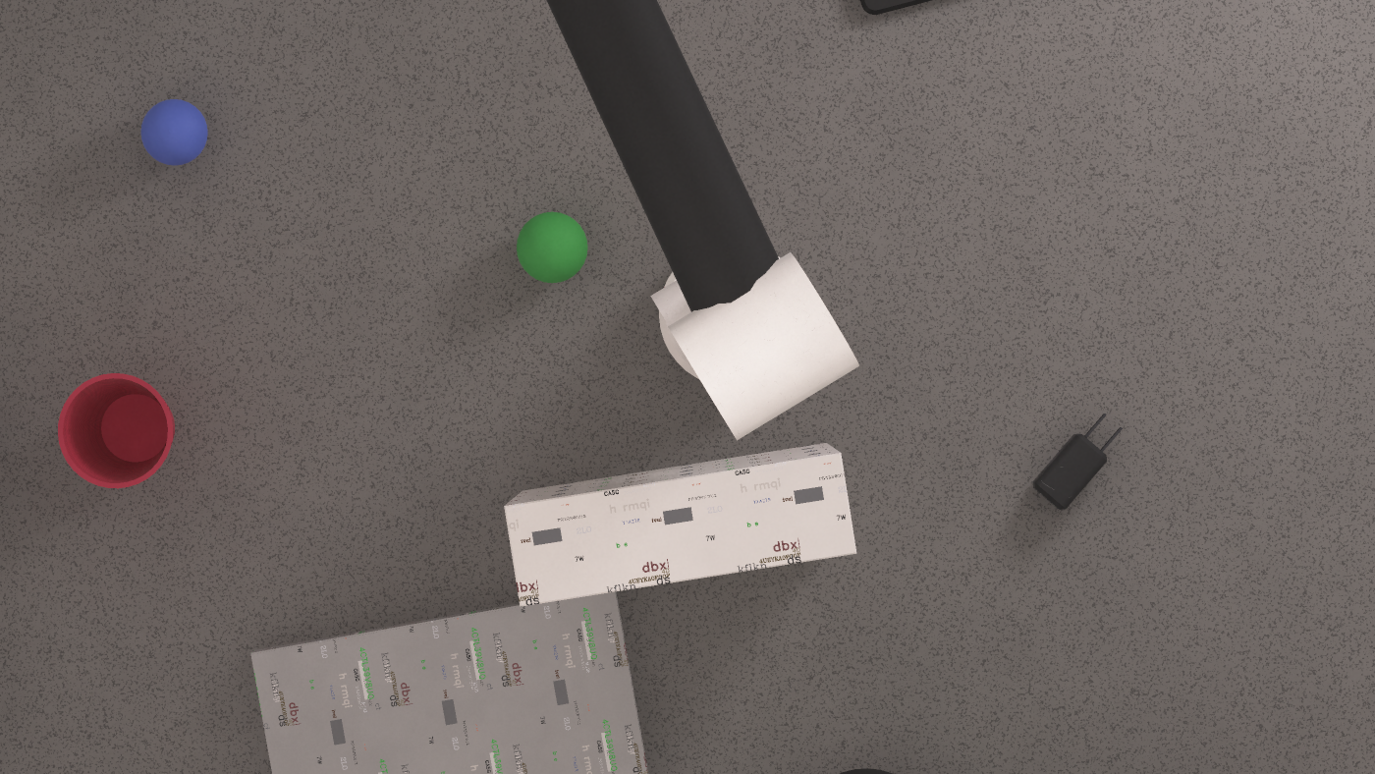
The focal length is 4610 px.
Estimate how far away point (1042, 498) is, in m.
2.785
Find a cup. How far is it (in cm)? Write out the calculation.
Position in the image: (115, 430)
Edges: (74, 390), (156, 471)
Apparent size = sqrt((156 - 74)^2 + (471 - 390)^2) = 115 px
True size: about 7.1 cm
Depth = focal length * true size / apparent size = 4610 * 7.1 / 115 = 284.6 cm
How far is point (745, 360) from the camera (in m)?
2.291
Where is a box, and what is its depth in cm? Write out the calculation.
Position in the image: (680, 524)
Edges: (511, 550), (846, 497)
Apparent size = sqrt((846 - 511)^2 + (550 - 497)^2) = 339 px
True size: about 18.5 cm
Depth = focal length * true size / apparent size = 4610 * 18.5 / 339 = 251.6 cm
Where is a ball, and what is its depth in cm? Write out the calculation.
Position in the image: (552, 247)
Edges: (517, 247), (587, 247)
Apparent size = 587 - 517 = 70 px
True size: about 4.2 cm
Depth = focal length * true size / apparent size = 4610 * 4.2 / 70 = 276.6 cm
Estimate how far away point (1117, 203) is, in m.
2.784
